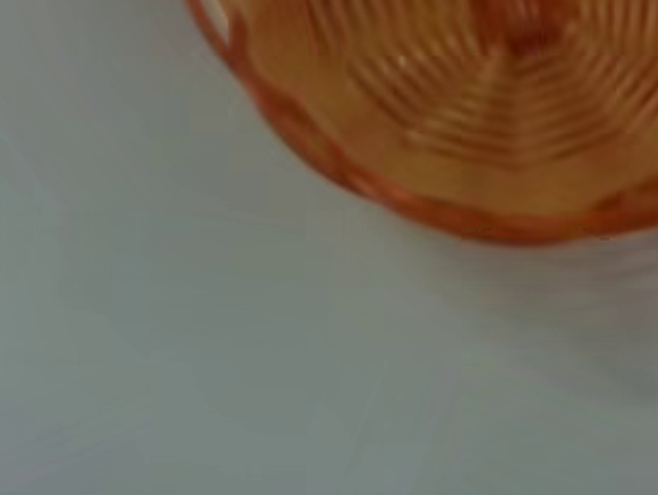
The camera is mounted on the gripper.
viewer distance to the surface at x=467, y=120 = 28.1 centimeters
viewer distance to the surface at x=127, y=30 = 31.1 centimeters
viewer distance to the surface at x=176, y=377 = 27.9 centimeters
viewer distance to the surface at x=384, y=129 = 27.9 centimeters
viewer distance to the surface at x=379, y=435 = 27.1 centimeters
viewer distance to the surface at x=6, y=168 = 30.1 centimeters
